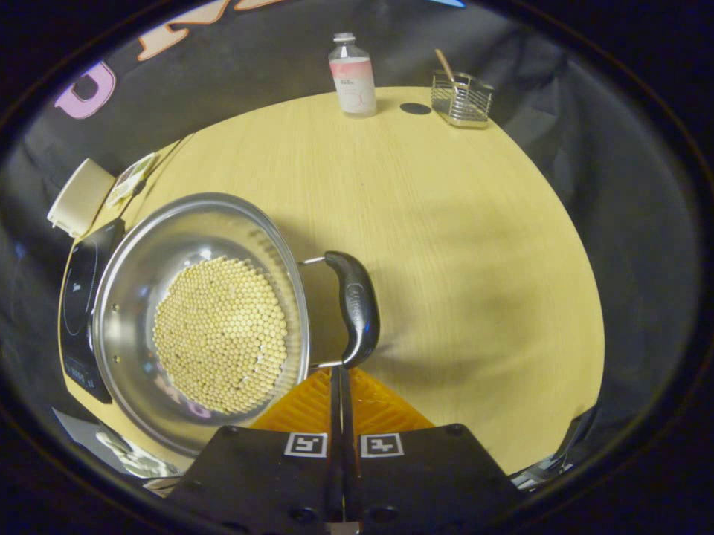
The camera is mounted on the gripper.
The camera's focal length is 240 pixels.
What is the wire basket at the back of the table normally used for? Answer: It is normally used for holding or draining food or small items.
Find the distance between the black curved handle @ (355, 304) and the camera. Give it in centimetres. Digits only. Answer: 13.9
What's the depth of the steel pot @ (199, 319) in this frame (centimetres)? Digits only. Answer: 21.6
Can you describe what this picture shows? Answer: A wide-angle view from a gripper shows a metal pan full of small pale round pieces on a light wooden table, with a bottle and a wire basket at the back and dark fabric around it.
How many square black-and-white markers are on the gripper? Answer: There are two square black-and-white markers on the gripper.
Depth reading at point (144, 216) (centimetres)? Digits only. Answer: 30.0
